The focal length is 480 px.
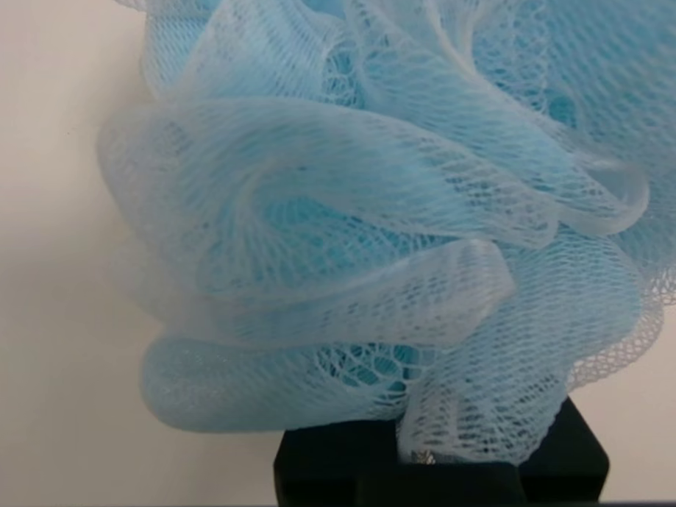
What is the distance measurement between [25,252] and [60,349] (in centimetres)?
3.6

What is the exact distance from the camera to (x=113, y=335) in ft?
0.565

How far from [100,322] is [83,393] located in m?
0.027

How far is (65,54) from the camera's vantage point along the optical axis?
0.529 ft

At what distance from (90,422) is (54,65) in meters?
0.124

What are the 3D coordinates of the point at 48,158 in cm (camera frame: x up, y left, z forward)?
(3.2, 9.7, 16.5)

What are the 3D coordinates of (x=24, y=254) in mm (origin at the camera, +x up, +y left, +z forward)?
(-1, 107, 169)

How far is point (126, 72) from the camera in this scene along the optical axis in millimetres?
162

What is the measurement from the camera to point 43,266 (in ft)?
0.555

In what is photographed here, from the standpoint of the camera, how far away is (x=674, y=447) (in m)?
0.177

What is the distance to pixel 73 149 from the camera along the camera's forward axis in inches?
6.49

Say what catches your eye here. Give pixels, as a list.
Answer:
- pouf [371, 206]

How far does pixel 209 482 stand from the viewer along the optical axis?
0.586ft

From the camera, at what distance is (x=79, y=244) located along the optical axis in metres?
0.168

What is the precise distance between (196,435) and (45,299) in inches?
2.81
